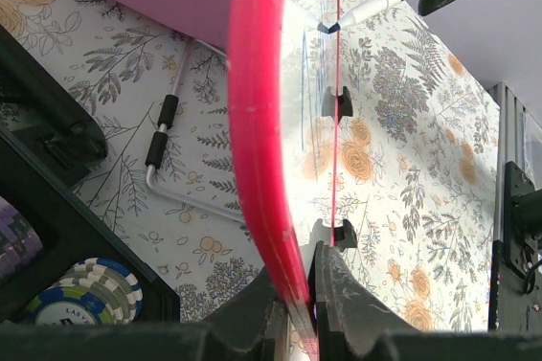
(1) How far forward, along the gripper's axis, is the marker at (x=384, y=4) from the tips of the jaws (centimeters)? Roughly is fine. Tell me briefly.
Solution: That'd be 13 cm.
(2) left or right for the marker at (x=384, y=4)
Tell me briefly.
Solution: Looks like right.
